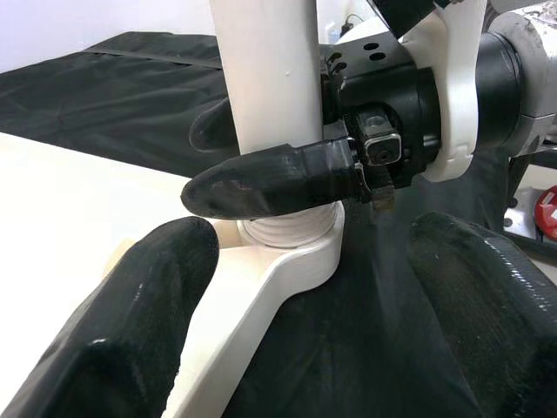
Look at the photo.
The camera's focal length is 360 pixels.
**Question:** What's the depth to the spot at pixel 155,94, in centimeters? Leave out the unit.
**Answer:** 43.9

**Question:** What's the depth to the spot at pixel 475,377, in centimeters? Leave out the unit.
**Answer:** 7.0

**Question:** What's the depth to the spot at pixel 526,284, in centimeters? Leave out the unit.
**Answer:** 6.3

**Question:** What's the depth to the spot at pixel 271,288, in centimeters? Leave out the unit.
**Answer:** 17.3

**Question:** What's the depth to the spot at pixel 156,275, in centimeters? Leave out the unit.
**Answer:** 6.8

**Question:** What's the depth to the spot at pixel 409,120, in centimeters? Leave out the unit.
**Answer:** 12.6

